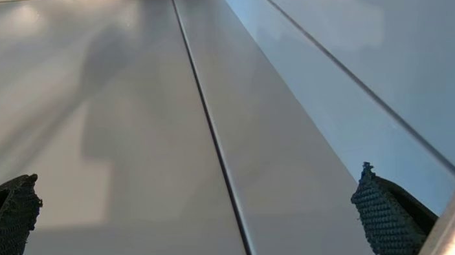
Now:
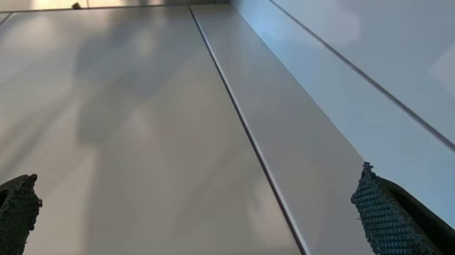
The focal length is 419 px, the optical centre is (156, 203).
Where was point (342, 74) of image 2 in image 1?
[299, 43]
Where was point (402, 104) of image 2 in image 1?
[345, 68]
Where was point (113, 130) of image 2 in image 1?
[72, 112]
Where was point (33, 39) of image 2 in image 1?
[12, 27]
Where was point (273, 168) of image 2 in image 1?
[224, 140]
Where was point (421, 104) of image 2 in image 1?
[360, 65]
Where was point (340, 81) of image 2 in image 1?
[297, 50]
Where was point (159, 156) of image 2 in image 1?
[112, 134]
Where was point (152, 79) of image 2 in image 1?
[119, 60]
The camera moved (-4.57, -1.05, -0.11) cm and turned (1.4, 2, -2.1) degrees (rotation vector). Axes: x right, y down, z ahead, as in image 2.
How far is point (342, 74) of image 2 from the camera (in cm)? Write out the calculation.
In image 1: (299, 43)
Lens distortion: small
Corrected for the turn = (299, 43) rotated by (-1.4, -2, 2.1) degrees = (287, 61)
Parallax in x = 287 − 342 = -55 px
Pixels from centre = 287 − 156 = 131 px
Depth = (focal length × move right − pixels from centre × move ahead) / parallax = (419 × (-4.57) − 131 × (-0.11)) / (-55) = (-1914.83 − (-14.41)) / (-55) = -1900.42 / (-55) = 34.6 cm
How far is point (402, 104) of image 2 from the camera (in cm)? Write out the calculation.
In image 1: (345, 68)
Lens distortion: small
Corrected for the turn = (345, 68) rotated by (-1.4, -2, 2.1) degrees = (331, 88)
Parallax in x = 331 − 402 = -71 px
Pixels from centre = 331 − 156 = 175 px
Depth = (focal length × move right − pixels from centre × move ahead) / parallax = (419 × (-4.57) − 175 × (-0.11)) / (-71) = (-1914.83 − (-19.25)) / (-71) = -1895.58 / (-71) = 26.7 cm
